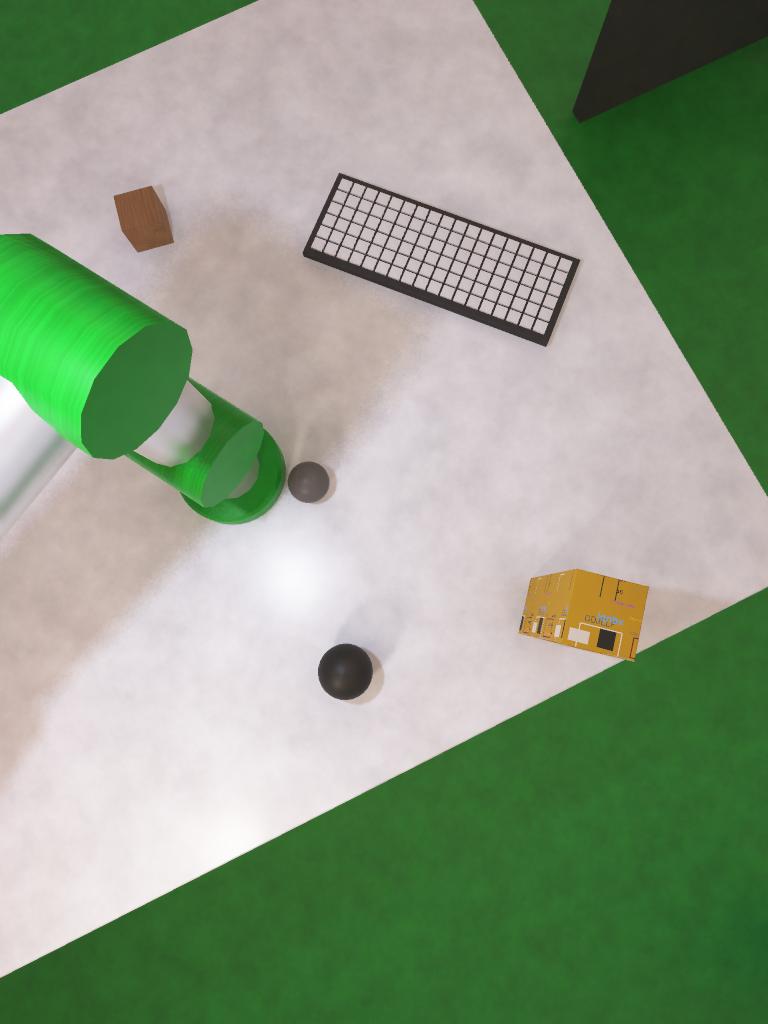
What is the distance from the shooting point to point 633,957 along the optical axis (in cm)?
153.8

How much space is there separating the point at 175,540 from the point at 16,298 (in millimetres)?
487

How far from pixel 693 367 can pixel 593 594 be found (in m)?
1.408

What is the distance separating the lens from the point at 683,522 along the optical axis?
822mm

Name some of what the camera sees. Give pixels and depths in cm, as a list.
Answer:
- keyboard [442,259]: 86.5 cm

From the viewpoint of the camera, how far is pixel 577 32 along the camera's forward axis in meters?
1.913

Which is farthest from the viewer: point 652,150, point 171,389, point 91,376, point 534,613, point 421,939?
point 652,150

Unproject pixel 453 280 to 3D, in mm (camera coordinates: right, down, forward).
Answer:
(94, -313, 860)

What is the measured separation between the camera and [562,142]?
1860 mm

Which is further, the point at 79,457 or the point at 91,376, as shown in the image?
the point at 79,457

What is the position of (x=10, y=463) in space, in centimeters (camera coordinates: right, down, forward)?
(-24.0, -3.1, 40.7)

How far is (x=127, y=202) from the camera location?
84.7 cm

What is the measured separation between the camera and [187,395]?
21.10 inches

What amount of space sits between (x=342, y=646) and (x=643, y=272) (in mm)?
1545

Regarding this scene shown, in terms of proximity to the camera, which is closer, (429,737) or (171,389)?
(171,389)

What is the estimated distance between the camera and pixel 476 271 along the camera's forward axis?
2.825 ft

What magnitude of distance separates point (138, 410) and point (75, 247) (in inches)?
24.35

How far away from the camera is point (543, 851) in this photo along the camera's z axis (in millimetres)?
1577
